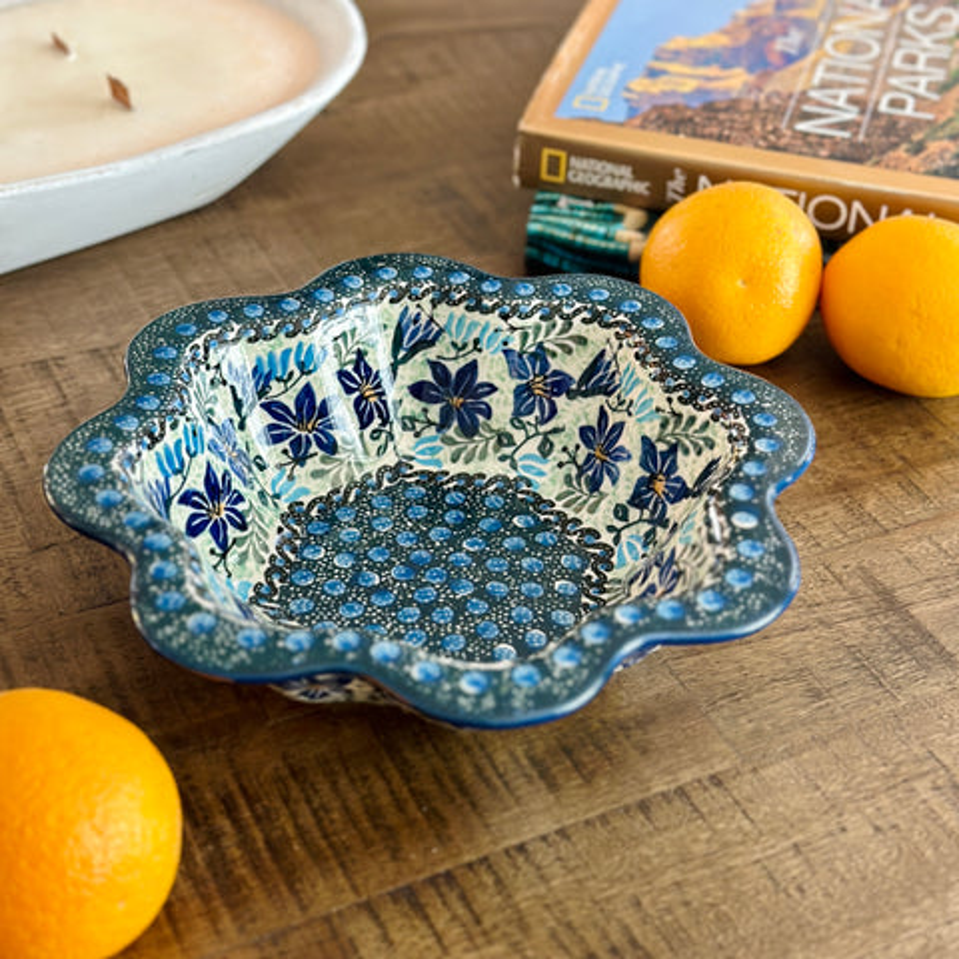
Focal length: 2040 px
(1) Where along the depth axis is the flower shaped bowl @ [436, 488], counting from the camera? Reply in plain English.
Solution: The flower shaped bowl @ [436, 488] sits about 74.0 centimeters away.
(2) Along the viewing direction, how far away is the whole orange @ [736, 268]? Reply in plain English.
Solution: Roughly 75.8 centimeters from the viewpoint.
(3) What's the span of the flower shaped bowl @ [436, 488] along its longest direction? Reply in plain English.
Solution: 25.8 centimeters, roughly.
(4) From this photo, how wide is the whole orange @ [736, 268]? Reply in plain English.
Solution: Just about 6.8 centimeters.
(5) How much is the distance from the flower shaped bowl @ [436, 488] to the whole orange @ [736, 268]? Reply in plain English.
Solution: approx 13.9 centimeters
